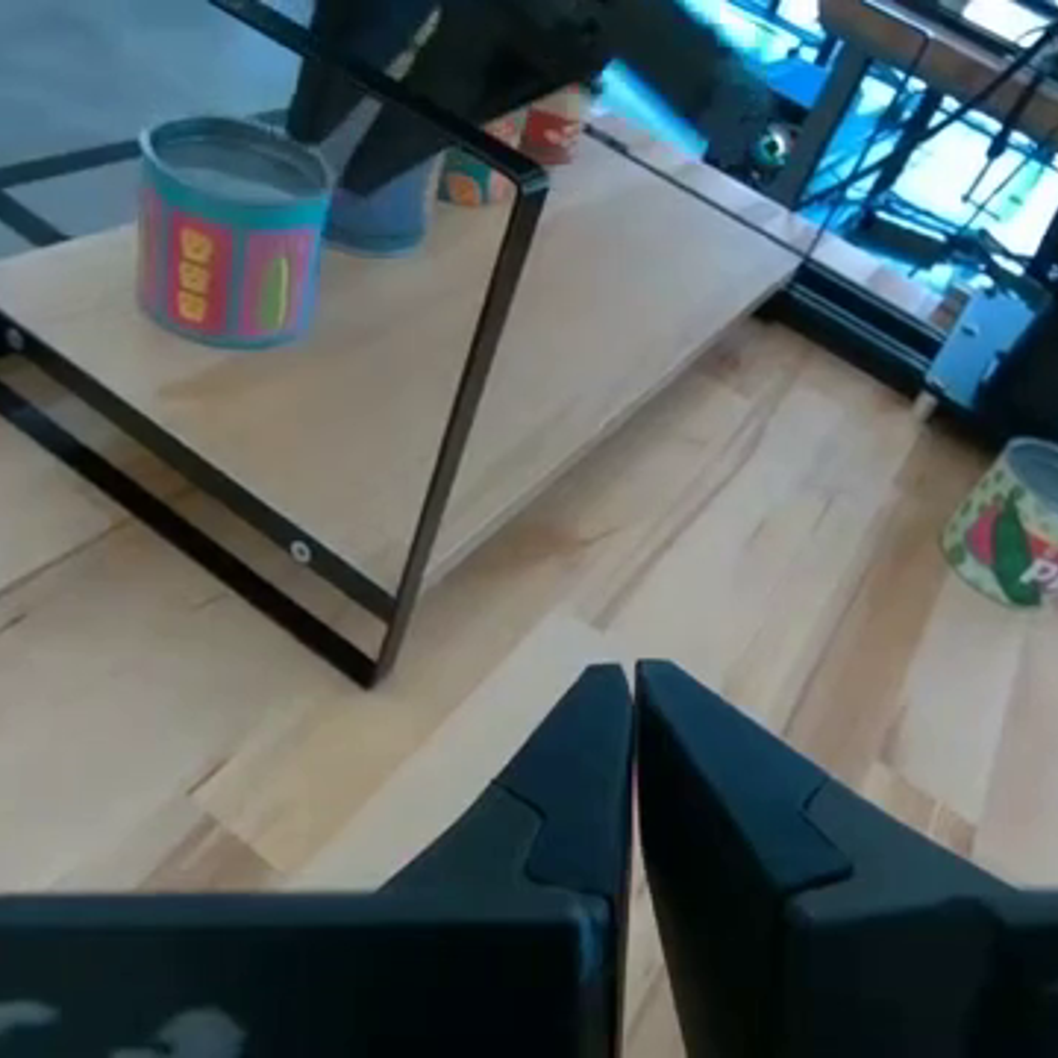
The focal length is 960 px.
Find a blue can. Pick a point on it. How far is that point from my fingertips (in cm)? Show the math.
Where the fingertips would meet: pixel (629, 706), depth ≈ 11.0 cm
Blue can: pixel (233, 227), depth ≈ 31.1 cm
Ahead = object depth - fingertip depth = 31.1 - 11.0 = 20.1 cm
Right of the fingertips ≈ -11.1 cm
Down from the fingertips ≈ -12.1 cm
Total distance = √(ahead² + right² + down²) = √(20.1² + (-11.1)² + (-12.1)²) = 26.0 cm
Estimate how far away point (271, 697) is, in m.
0.300
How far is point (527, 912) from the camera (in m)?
0.035
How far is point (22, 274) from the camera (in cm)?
33.7
